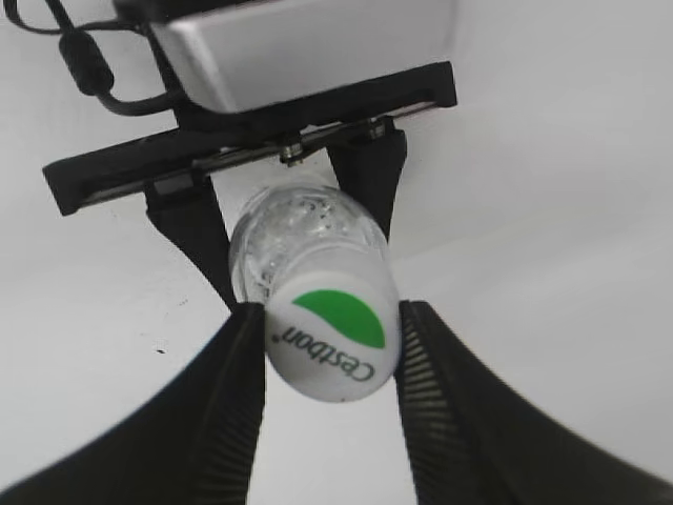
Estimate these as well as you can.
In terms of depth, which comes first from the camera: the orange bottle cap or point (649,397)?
can't see any orange bottle cap
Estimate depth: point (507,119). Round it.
about 0.29 metres
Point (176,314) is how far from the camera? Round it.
about 0.28 metres
